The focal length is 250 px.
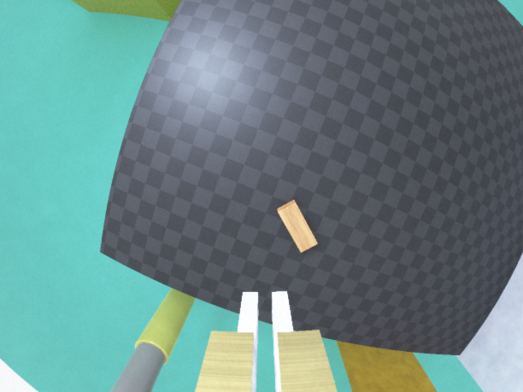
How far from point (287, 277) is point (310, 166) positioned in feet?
0.694

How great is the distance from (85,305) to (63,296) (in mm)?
257

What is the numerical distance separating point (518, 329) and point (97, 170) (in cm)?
200.5

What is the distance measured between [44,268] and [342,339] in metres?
2.224

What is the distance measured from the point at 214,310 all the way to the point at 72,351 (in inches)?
70.16

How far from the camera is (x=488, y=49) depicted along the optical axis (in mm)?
349

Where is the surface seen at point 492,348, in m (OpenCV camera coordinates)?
(0.653, 0.435, 0.407)

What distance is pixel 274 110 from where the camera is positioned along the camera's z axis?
0.403 meters

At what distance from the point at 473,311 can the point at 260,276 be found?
614mm

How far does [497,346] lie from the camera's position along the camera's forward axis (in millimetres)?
397

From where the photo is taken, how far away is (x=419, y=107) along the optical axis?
390 mm

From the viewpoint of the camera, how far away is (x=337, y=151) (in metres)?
0.412

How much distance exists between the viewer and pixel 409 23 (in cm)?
35.7

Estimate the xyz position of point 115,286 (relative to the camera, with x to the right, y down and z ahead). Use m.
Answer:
(-1.010, 0.623, 1.469)

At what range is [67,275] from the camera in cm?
148.1

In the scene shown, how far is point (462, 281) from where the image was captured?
0.457m

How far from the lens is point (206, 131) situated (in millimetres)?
412

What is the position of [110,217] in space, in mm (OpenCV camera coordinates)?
(-304, 45, 448)
